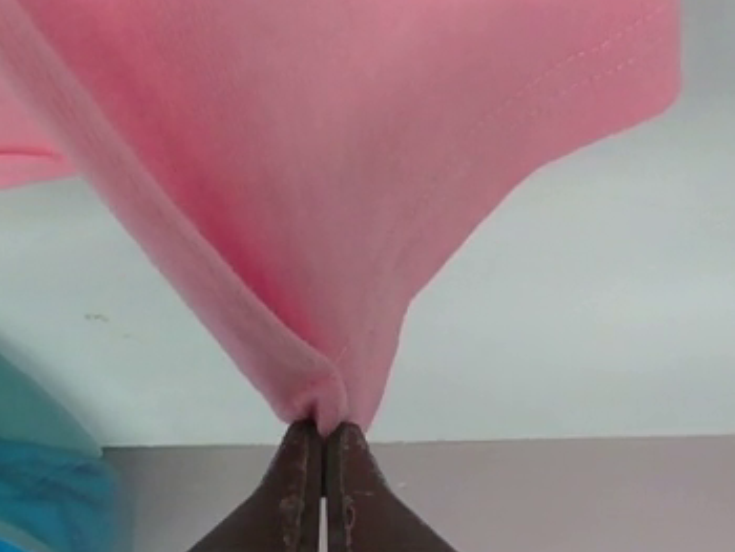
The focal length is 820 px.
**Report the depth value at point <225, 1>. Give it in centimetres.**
16.3

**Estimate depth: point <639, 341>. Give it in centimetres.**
27.6

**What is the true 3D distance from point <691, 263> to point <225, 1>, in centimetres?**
15.4

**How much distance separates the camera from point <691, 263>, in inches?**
9.5

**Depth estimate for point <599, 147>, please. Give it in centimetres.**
21.0

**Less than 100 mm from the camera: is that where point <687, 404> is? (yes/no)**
no

